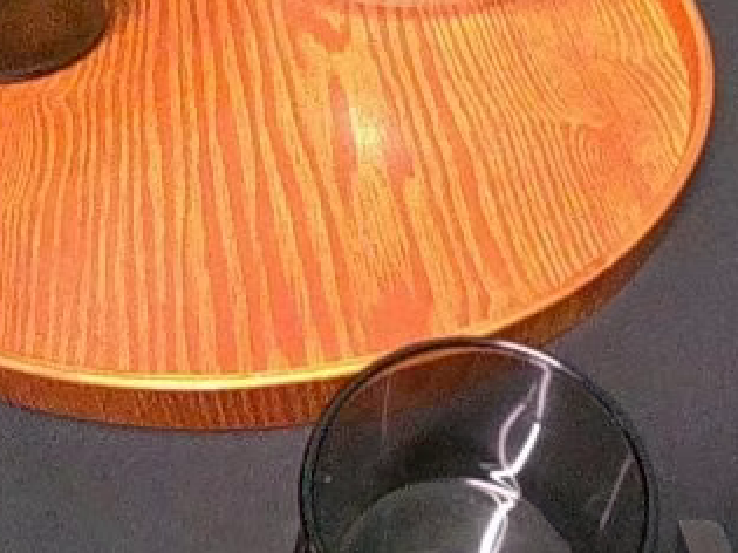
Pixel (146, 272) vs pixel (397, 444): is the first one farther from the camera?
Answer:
yep
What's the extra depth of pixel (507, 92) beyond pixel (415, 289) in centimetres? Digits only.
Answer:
5.9
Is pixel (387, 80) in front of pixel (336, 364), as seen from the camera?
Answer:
nope
